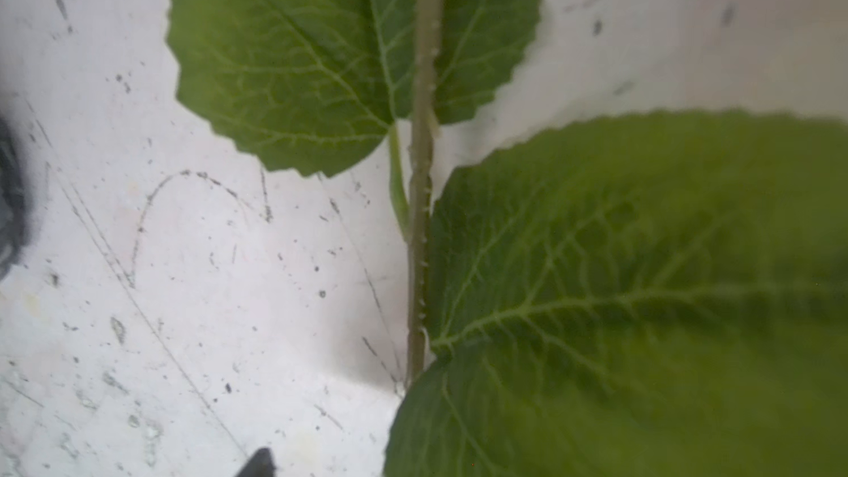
<question>In a mirrored, selfie-style preview of this shot, which way from the long tan-green stem @ 426,35 is the green leaf @ 593,333: left or right?</question>
<answer>left</answer>
<question>Between the claim that the long tan-green stem @ 426,35 is further left than the green leaf @ 593,333 and the claim that the green leaf @ 593,333 is further left than the long tan-green stem @ 426,35, which is correct, the second claim or the first claim?</question>
<answer>the first claim</answer>
